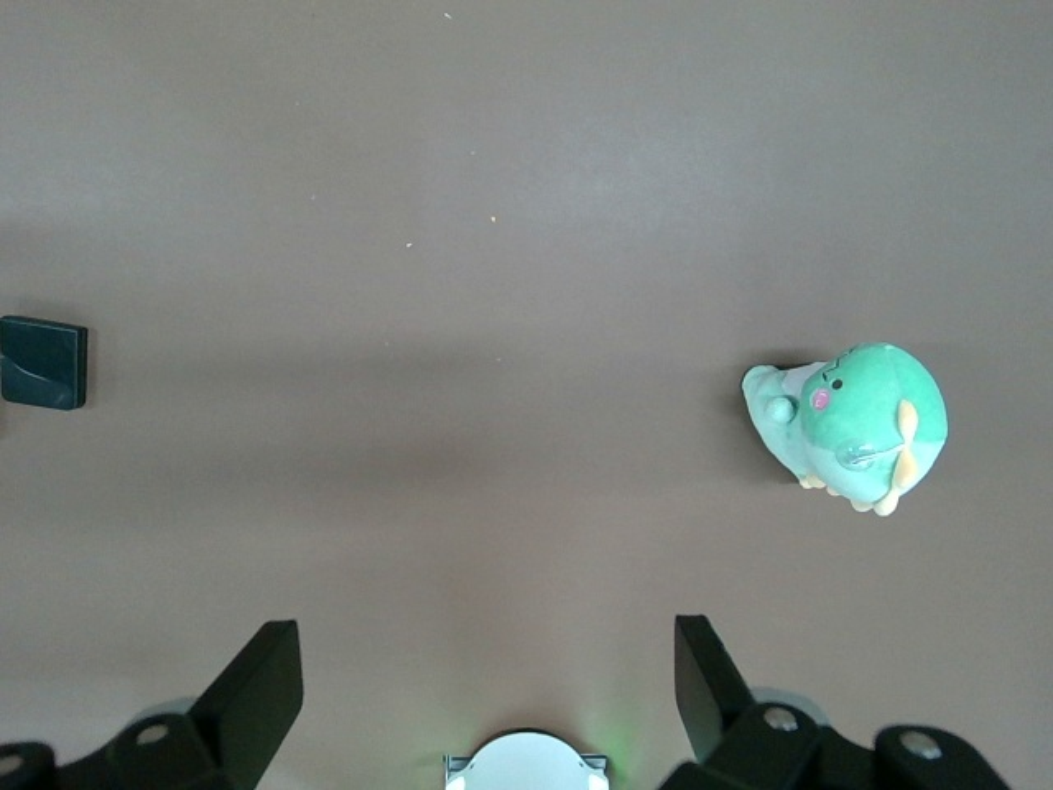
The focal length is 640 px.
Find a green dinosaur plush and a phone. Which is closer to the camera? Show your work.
Green dinosaur plush: pixel (848, 420), depth ~ 47.3 cm
Phone: pixel (45, 364), depth ~ 61.0 cm
Depths: 47.3 < 61.0
Closer: green dinosaur plush
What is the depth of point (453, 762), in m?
0.73
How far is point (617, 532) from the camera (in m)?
0.67
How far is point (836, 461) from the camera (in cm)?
48.6
